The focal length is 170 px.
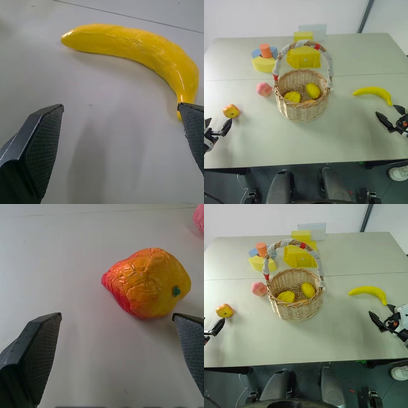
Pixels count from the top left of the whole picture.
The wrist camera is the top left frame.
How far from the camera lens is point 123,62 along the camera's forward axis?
179 millimetres

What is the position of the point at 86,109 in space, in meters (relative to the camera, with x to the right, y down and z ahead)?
(-0.012, 0.006, 0.136)

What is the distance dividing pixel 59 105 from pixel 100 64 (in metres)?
0.091

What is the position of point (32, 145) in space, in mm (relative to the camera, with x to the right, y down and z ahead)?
(-25, 16, 62)

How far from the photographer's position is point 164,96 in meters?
0.151

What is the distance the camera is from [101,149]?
4.57 inches

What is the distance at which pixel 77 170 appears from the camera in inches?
4.12

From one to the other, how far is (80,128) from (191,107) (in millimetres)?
75

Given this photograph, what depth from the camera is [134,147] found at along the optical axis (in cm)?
11.9

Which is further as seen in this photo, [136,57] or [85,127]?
[136,57]

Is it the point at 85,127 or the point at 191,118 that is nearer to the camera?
the point at 191,118

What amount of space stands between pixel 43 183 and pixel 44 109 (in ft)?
0.111

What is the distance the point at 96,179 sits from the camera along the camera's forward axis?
4.05 inches

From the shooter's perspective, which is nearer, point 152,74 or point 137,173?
point 137,173

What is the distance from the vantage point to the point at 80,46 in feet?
0.587

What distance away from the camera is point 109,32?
165 mm

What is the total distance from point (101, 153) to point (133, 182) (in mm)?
27
